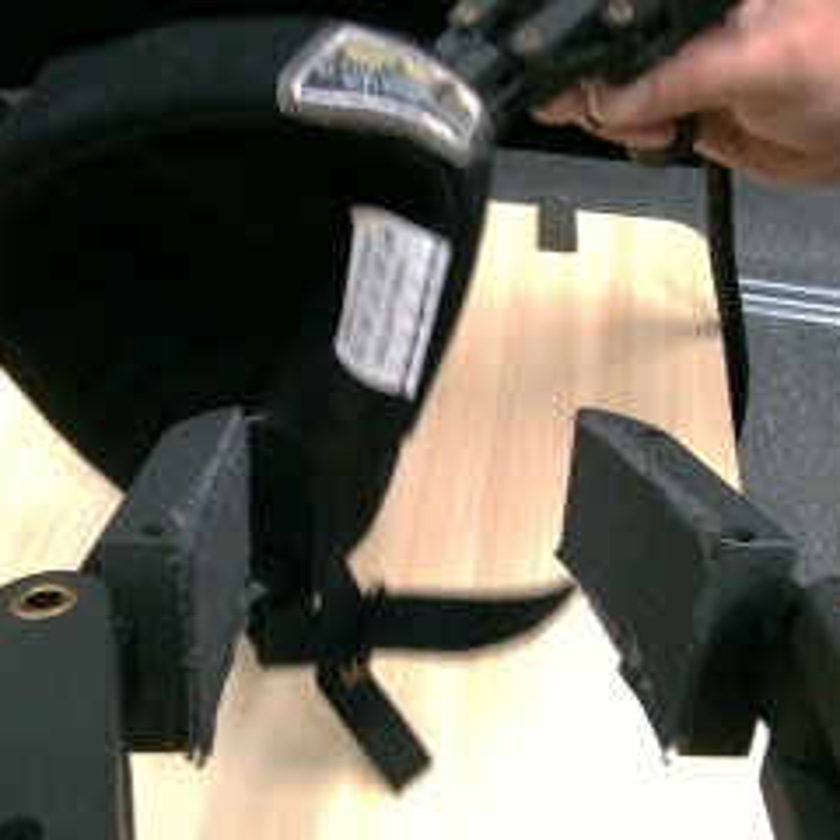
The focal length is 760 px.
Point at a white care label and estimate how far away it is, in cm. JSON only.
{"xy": [393, 302], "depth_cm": 17.9}
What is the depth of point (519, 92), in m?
0.201
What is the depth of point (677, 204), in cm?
145.4
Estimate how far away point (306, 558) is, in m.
0.208
